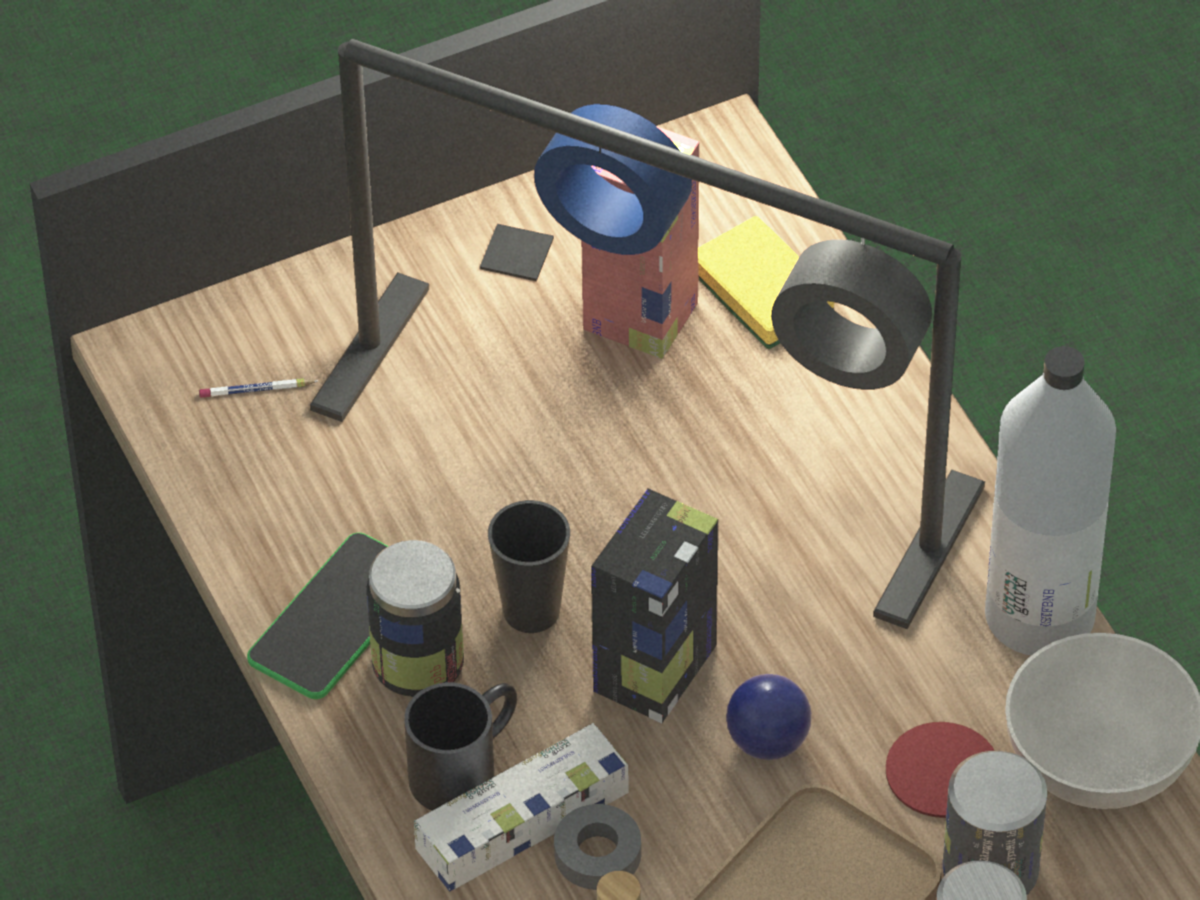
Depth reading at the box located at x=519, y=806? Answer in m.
3.82
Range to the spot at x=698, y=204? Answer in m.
4.09
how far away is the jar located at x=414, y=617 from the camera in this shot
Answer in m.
3.85
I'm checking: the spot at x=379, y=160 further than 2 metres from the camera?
yes
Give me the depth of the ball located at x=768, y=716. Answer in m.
3.84
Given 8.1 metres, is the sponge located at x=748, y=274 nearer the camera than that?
yes
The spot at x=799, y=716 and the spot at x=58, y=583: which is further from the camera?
spot at x=58, y=583
